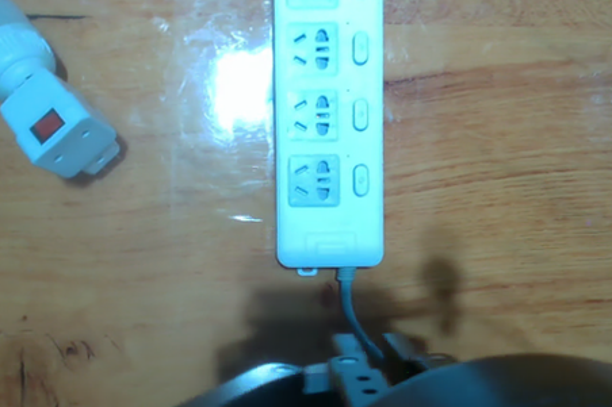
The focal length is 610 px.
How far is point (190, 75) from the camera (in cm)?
42.3
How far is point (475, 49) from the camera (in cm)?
42.4
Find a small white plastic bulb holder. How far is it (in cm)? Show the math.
Pixel: (65, 135)
Edge pixels: (1, 111), (54, 70)
Apparent size = √((54 − 1)² + (111 − 70)²) = 67 px
Actual size ≈ 3.9 cm
Distance = focal length × actual size ÷ apparent size = 610 × 3.9 ÷ 67 = 35.5 cm
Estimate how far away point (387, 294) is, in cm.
43.3
